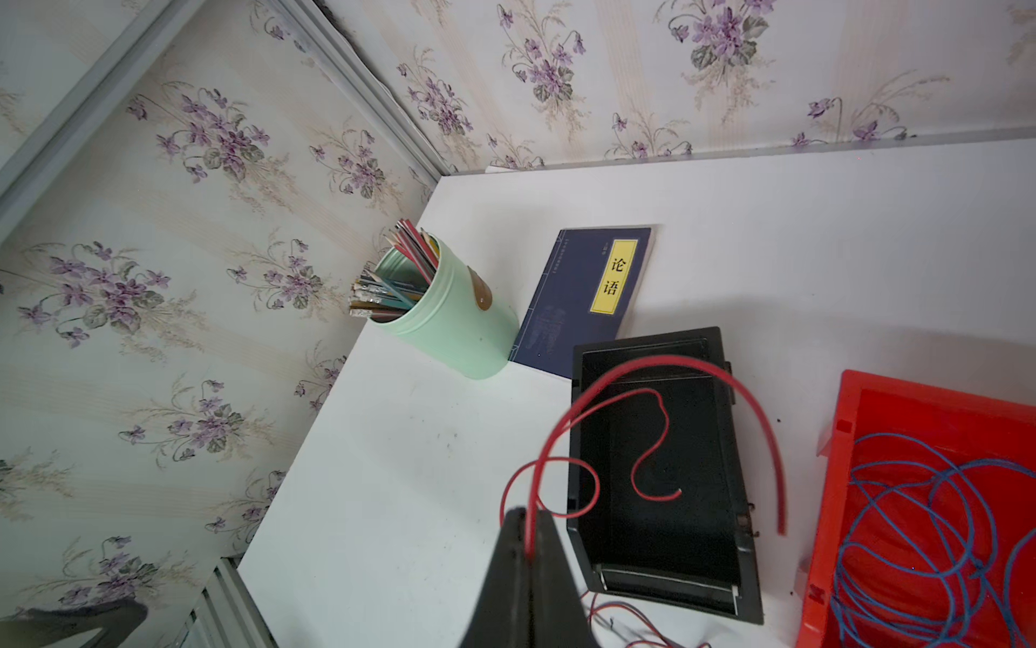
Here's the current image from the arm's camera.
The location of the book seen at (x=595, y=264): how do I move the mint cup seen at (x=458, y=325) there, using the camera's left/right, up/down and forward/back? (Unit: centimetres) Answer: 15.6 centimetres to the right, 6.9 centimetres up, 6.0 centimetres forward
where is the mint cup seen at (x=458, y=325) relative to the yellow label seen at (x=624, y=246) in camera left/right, up/down, forward/back terms? (Unit: centimetres) Answer: 18.7 centimetres to the left, 8.6 centimetres down, 4.6 centimetres back
